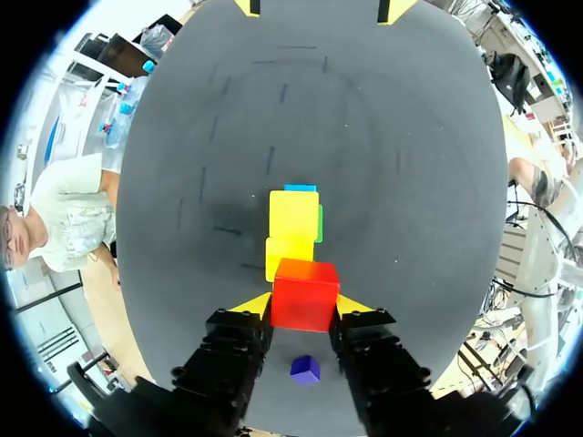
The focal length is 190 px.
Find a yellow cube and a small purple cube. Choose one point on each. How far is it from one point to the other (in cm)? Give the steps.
Yellow cube: pixel (294, 209), depth ≈ 12.0 cm
Small purple cube: pixel (304, 370), depth ≈ 19.7 cm
Difference across the image ≈ 20.3 cm
Depth difference = 19.7 - 12.0 = 7.7 cm
Total distance = √(difference across the image² + depth difference²) = √(20.3² + 7.7²) = 21.7 cm
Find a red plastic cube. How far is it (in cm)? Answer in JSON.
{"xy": [306, 286], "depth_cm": 8.9}
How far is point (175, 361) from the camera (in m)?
0.250
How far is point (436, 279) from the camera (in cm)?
19.9
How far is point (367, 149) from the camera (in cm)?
19.5
